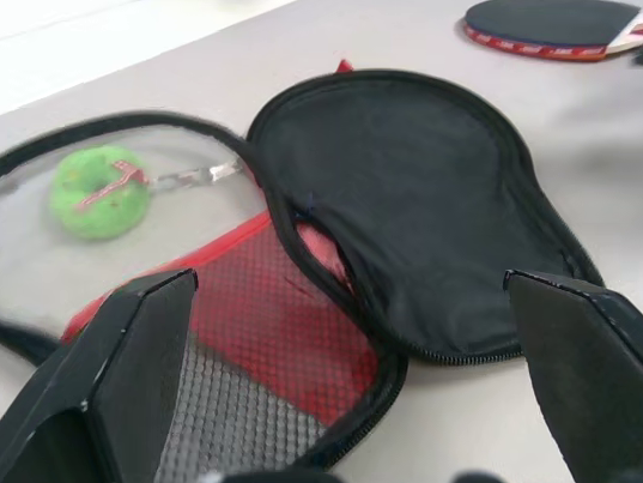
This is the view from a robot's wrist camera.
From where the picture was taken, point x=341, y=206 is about 255 mm away.
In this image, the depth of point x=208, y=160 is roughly 297 mm.
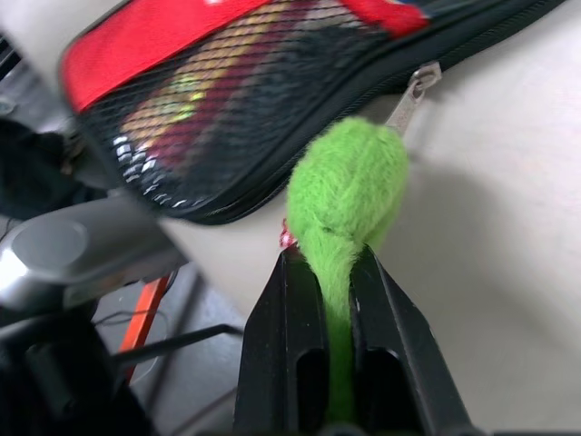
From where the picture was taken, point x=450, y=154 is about 131 mm away.
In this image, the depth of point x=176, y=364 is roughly 916 mm.
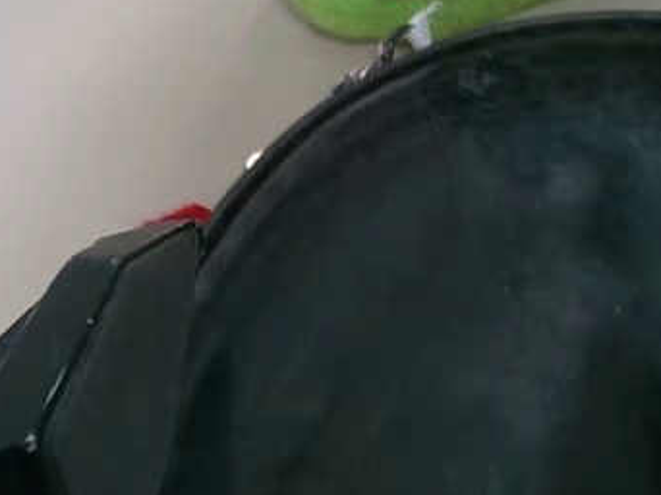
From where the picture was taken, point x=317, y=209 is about 134 mm away.
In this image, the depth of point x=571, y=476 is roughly 107 mm.
